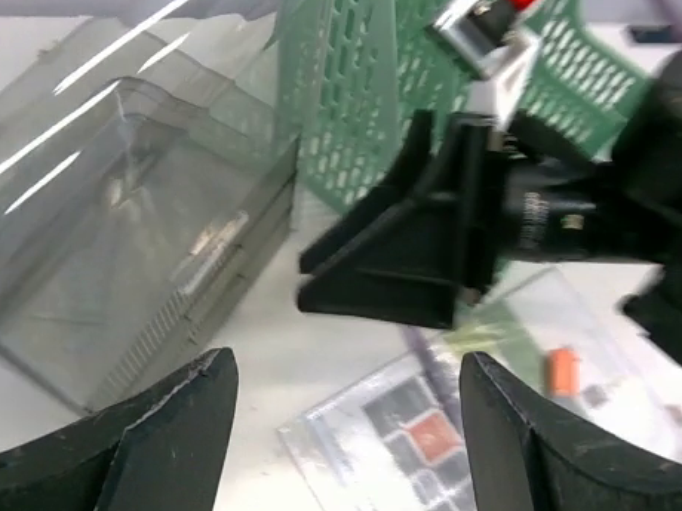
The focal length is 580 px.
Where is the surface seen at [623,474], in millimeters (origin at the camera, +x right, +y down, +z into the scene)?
(34, 27, 67)

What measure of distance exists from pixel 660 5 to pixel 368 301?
751mm

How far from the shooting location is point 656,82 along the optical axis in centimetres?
24.8

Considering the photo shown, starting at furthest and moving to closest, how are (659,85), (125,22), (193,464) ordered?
1. (125,22)
2. (659,85)
3. (193,464)

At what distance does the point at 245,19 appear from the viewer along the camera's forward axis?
684mm

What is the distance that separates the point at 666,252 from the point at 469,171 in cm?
11.3

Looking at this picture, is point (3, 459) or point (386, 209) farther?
point (386, 209)

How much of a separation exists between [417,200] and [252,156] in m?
0.19

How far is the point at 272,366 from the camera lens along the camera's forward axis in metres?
0.51

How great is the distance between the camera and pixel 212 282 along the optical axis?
426 mm

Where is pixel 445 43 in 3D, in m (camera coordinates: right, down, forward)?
(0.051, -0.102, 0.287)

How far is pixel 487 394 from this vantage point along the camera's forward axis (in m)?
0.12

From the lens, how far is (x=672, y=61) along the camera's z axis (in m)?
0.25

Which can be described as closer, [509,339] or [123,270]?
[123,270]

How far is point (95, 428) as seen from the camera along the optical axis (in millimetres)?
92

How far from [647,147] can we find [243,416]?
368 mm

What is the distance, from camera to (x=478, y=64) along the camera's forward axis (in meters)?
0.28

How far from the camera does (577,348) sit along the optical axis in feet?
1.82

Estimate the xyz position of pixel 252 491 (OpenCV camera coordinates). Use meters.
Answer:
(-0.071, 0.191, 0.461)

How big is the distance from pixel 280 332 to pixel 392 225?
0.894 ft

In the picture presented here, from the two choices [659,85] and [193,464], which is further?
[659,85]

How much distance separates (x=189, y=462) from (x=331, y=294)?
180mm

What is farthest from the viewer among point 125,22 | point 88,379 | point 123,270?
point 125,22
